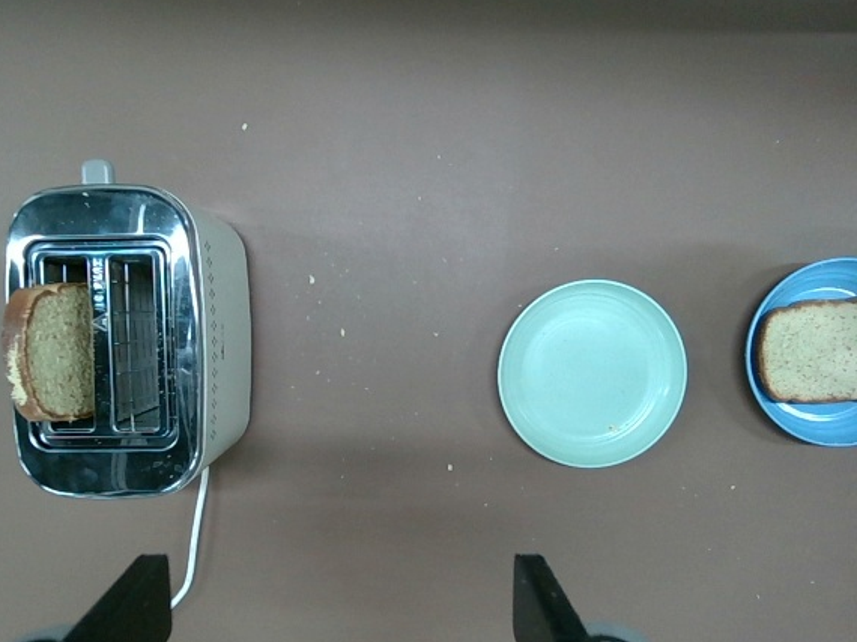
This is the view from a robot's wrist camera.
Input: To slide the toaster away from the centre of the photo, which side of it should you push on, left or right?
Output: right
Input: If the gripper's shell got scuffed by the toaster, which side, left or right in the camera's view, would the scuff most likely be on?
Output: left
